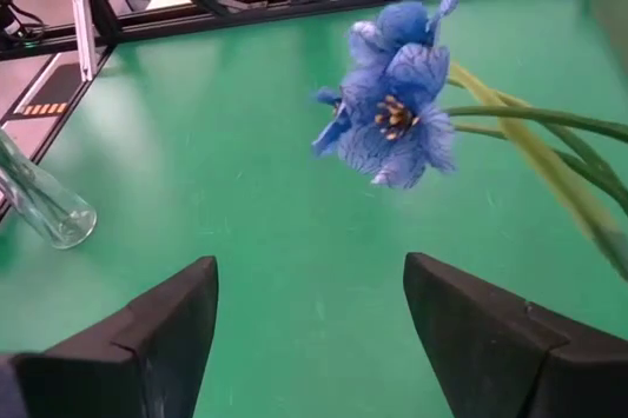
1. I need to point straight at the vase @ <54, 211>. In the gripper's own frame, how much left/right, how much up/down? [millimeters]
239 millimeters to the left and 89 millimeters down
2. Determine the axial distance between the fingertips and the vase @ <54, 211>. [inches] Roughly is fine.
11 inches
